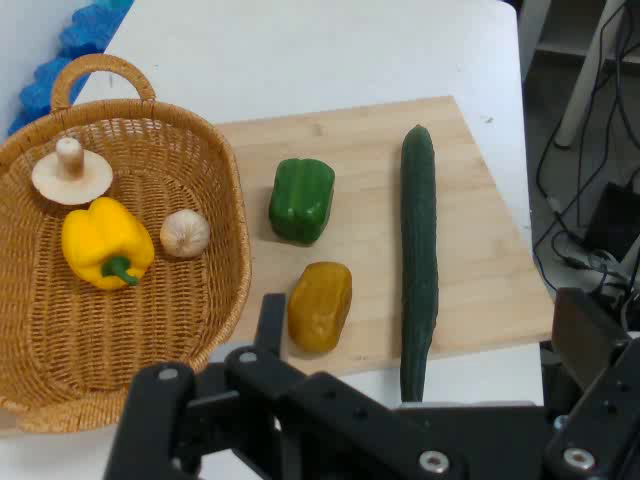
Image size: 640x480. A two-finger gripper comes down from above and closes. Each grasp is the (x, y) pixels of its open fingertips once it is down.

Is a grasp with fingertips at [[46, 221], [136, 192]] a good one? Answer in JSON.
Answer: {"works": false, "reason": "misses"}

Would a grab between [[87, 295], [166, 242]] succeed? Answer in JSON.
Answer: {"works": false, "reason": "slips"}

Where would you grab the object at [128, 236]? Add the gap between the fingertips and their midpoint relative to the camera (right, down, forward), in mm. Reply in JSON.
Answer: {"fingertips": [[59, 262], [153, 229]], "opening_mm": 90, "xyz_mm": [-206, 6, 588]}

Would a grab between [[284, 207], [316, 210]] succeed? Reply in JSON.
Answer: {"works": false, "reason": "too_narrow"}

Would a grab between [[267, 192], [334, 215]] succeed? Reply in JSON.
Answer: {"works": true}

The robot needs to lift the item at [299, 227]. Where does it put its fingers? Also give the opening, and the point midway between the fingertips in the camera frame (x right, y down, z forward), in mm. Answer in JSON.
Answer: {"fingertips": [[263, 197], [340, 208]], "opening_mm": 84, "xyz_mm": [-20, -39, 648]}

